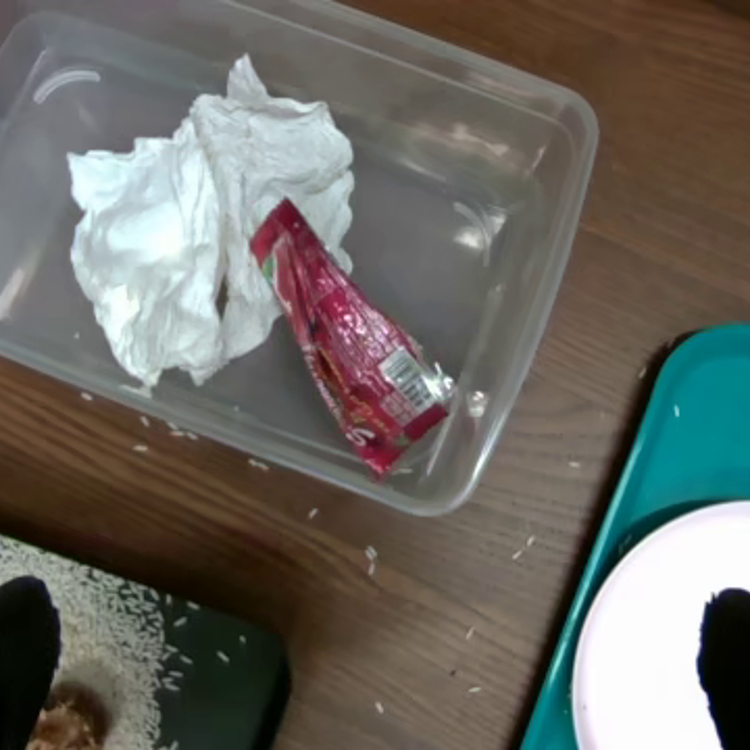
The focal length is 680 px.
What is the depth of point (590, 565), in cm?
34.1
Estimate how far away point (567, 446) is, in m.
0.36
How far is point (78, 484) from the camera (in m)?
0.36
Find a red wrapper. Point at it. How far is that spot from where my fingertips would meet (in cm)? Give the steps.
Where the fingertips would meet: pixel (375, 617), depth ≈ 9.5 cm
Red wrapper: pixel (386, 392), depth ≈ 34.3 cm
Ahead = object depth - fingertip depth = 34.3 - 9.5 = 24.8 cm
Right of the fingertips ≈ 0.3 cm
Down from the fingertips ≈ -2.6 cm
Total distance = sqrt(ahead^2 + right^2 + down^2) = sqrt(24.8^2 + 0.3^2 + (-2.6)^2) = 24.9 cm
